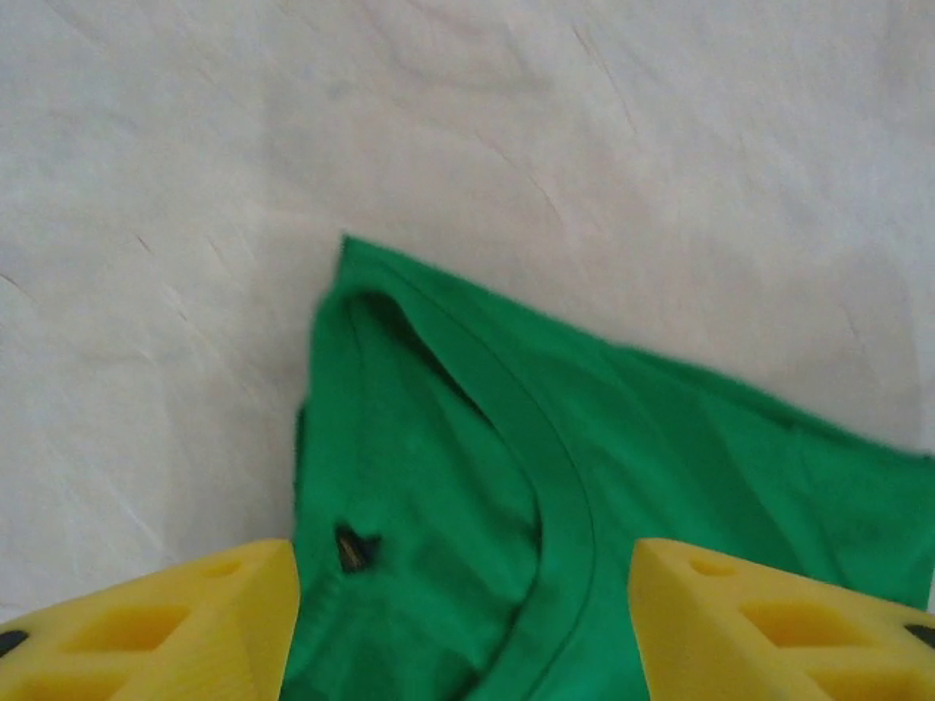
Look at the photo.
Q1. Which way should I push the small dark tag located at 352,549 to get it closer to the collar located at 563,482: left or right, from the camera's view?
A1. Right

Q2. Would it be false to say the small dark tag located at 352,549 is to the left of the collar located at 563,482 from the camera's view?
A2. No

